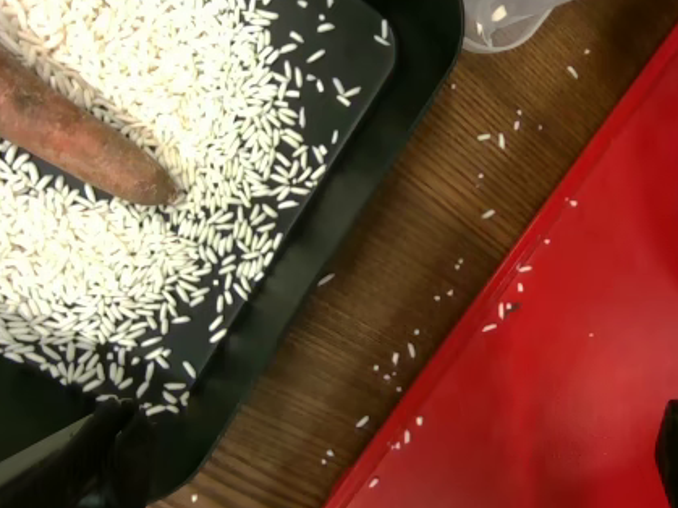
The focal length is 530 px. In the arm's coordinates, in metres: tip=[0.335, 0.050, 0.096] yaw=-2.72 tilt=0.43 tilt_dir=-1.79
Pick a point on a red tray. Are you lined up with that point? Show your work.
Red tray: at (541, 393)
Where the gripper would land: (328, 300)
Offset right in the image ≈ 0.091 m
Offset up in the image ≈ -0.045 m
Image right, in the arm's axes = (cos(yaw), sin(yaw)) = (cos(-2.72), sin(-2.72)) = (-0.912, -0.409)
Image up, in the arm's axes = (-sin(yaw), cos(yaw)) = (0.409, -0.912)
Move = offset right · image right + offset up · image up = 0.091 · (-0.912, -0.409) + (-0.045) · (0.409, -0.912) = (-0.101, 0.004) m
Target = tip + move = (0.335, 0.050) + (-0.101, 0.004) = (0.234, 0.054) m
Distance to move = √((-0.101)² + 0.004²) = 0.101 m
Lined up (within 0.02 m)? 0.101 ≥ 0.02, so no
